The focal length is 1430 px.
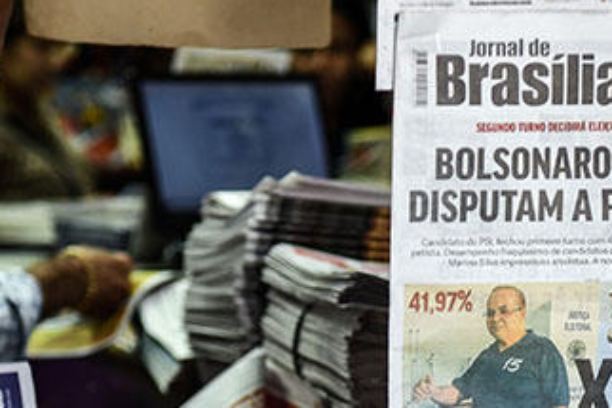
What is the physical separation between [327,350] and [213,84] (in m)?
2.06

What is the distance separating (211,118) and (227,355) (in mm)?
1591

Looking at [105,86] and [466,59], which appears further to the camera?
[105,86]

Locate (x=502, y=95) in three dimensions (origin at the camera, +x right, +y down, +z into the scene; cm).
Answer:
(16, -9, 118)

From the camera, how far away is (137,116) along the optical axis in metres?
3.45

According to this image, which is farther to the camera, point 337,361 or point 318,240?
point 318,240

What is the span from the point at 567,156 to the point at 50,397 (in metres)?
1.67

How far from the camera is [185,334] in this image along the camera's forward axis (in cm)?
215

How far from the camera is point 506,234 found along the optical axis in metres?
1.19

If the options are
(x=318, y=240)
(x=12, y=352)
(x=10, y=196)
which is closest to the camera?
(x=318, y=240)

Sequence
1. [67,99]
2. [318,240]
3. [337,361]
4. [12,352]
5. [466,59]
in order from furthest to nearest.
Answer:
[67,99]
[12,352]
[318,240]
[337,361]
[466,59]

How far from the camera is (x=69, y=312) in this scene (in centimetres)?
251

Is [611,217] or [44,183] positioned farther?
[44,183]

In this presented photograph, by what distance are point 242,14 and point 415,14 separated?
0.36 m

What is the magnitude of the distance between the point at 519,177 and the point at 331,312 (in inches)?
16.0

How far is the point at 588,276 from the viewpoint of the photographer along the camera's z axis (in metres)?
1.20

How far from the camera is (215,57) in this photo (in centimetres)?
391

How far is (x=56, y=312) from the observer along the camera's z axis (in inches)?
92.5

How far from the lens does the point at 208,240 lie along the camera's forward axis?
81.2 inches

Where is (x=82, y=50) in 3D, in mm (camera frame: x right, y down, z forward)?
(-902, -621, 5808)

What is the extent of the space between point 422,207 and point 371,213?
2.11 feet

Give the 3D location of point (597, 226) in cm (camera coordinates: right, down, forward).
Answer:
(24, 2, 120)

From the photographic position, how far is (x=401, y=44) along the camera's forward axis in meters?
1.16
